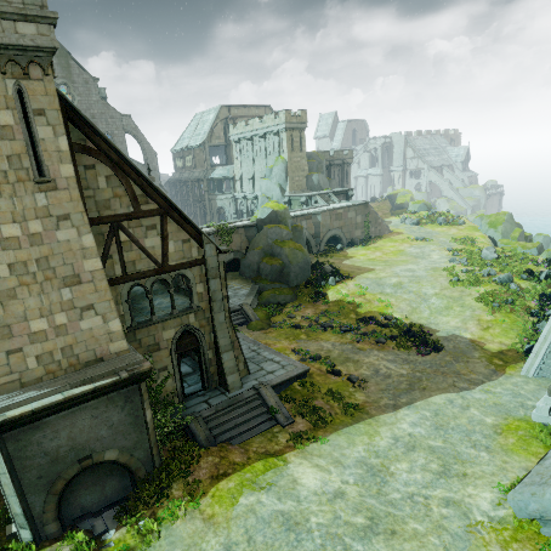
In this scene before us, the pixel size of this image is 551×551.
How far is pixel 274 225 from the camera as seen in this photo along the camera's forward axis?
37686 mm

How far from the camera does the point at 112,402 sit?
41.2 ft

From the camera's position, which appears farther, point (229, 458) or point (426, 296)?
point (426, 296)

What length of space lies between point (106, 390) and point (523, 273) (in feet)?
108

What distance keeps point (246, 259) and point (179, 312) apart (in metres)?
22.0

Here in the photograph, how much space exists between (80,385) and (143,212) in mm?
7010

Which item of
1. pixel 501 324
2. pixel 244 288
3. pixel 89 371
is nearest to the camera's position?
pixel 89 371

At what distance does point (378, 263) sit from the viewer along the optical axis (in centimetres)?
3983

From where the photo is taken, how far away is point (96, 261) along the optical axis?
1222cm

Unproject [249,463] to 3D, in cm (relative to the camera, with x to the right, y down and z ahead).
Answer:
(-107, 749, 1490)

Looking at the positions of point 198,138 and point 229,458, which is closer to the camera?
point 229,458

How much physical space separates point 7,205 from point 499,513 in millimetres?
17576

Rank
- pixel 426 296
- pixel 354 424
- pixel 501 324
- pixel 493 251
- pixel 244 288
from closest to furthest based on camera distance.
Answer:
pixel 354 424, pixel 501 324, pixel 426 296, pixel 244 288, pixel 493 251

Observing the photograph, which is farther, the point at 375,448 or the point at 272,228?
the point at 272,228

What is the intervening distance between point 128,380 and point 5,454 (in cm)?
406

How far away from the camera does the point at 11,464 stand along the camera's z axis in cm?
1076

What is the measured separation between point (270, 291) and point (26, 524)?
25.4 m

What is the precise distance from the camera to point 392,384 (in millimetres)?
20829

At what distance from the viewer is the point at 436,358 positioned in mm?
23048

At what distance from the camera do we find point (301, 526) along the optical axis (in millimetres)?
12011

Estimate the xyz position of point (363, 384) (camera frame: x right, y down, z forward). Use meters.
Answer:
(4.60, 5.82, 20.73)

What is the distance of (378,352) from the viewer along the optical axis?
2416cm

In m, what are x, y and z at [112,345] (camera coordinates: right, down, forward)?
(-5.62, 2.40, 12.73)
